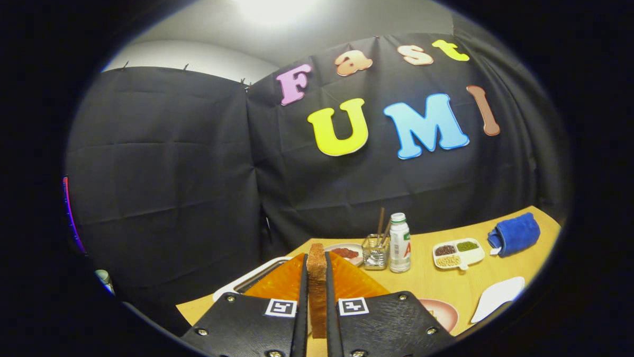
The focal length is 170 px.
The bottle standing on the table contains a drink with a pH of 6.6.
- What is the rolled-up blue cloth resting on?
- The blue cloth is resting on the wooden table, near the divided dish.
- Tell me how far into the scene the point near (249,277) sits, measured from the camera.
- about 259 mm
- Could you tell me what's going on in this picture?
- A gripper with two orange fingers and black jaws is holding a brown, slab-like object above a wooden table. The table has a bottle, a divided dish of small foods, a rolled blue cloth and other tableware on it. Behind it hang black curtains decorated with colourful letters reading "Fast UMI".
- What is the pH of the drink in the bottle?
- The drink in the bottle has a pH of 6.6.
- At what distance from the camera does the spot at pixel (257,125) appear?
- about 1106 mm
